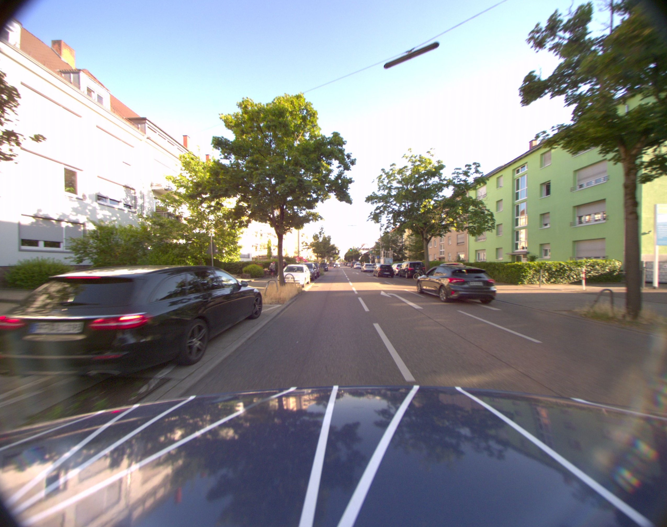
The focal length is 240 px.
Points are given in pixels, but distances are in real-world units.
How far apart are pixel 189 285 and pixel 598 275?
21608 millimetres

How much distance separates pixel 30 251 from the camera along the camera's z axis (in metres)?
11.4

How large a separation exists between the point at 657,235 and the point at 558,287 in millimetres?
4498

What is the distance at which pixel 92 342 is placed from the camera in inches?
98.6

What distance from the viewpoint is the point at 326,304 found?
973 centimetres

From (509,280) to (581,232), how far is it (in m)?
8.28

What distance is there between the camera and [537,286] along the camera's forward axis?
1379cm

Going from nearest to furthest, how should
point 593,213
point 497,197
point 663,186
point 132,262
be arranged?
point 132,262
point 663,186
point 593,213
point 497,197

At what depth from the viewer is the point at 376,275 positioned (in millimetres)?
26752

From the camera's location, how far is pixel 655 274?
13614 mm

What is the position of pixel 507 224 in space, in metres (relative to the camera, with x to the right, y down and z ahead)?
(18.98, -4.24, 25.83)

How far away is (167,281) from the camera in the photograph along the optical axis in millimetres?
3607

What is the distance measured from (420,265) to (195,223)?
63.2 ft

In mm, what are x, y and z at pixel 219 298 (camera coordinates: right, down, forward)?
(-2178, 666, 4583)

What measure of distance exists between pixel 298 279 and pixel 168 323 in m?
11.6

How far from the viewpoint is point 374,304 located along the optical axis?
8921 mm

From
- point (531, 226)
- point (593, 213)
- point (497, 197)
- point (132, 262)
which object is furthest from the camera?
point (497, 197)

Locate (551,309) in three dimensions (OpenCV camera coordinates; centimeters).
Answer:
(739, 156, 795)

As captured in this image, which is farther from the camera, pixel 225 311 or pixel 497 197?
pixel 497 197

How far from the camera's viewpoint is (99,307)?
2745 millimetres

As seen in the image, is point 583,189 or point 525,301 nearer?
point 525,301

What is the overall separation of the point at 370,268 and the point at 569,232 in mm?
22891

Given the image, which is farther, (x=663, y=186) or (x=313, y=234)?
(x=313, y=234)
